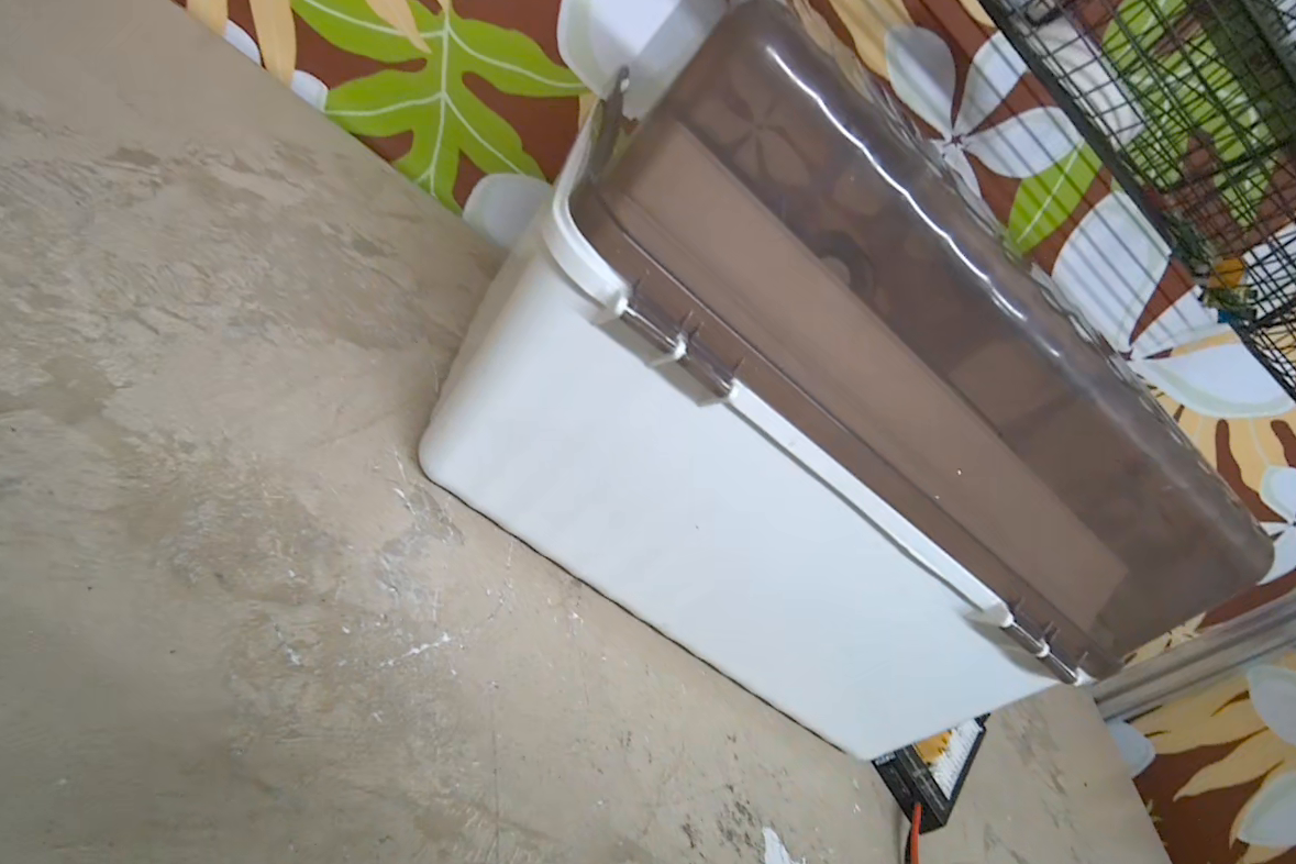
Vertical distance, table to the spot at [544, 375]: 9 cm
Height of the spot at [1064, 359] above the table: 21 cm
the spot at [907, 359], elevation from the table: 18 cm
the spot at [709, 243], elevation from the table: 16 cm
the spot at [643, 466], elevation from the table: 8 cm
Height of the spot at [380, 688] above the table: 0 cm
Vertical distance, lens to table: 24 cm
